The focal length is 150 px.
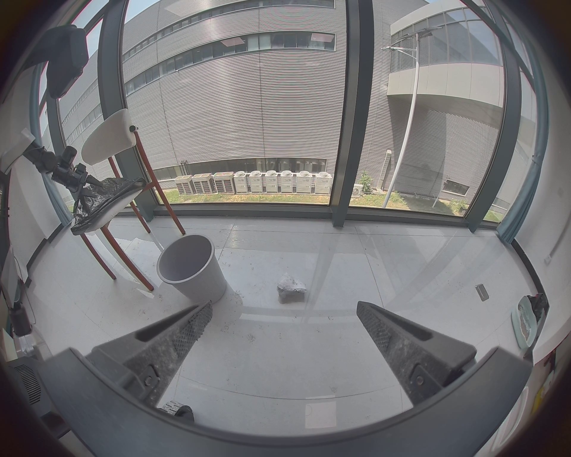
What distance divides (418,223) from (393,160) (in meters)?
0.552

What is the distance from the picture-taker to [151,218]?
1.014m

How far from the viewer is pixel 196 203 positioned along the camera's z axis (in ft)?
3.502

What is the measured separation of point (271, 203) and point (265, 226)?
180 mm

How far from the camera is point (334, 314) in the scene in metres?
0.548

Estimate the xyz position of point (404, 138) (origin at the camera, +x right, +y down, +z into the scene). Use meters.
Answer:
(0.708, -0.533, 0.681)

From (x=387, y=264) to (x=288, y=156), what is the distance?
0.805m

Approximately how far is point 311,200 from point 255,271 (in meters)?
0.586

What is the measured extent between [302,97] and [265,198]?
0.642m

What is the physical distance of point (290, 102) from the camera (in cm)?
65.1

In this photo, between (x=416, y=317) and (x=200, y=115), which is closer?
(x=416, y=317)

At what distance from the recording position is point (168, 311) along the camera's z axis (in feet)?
1.747

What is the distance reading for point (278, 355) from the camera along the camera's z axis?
0.442 meters

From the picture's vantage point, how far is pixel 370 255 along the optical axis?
0.759m

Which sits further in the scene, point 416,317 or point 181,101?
point 181,101

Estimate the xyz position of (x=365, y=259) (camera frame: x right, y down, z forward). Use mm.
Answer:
(423, 157, 742)

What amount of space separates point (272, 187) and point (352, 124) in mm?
584

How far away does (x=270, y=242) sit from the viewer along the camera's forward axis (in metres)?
0.846

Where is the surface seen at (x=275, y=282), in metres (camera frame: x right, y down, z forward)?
(-0.040, 0.235, 0.667)

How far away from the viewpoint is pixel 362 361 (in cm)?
40.2

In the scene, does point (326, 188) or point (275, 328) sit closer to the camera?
point (275, 328)
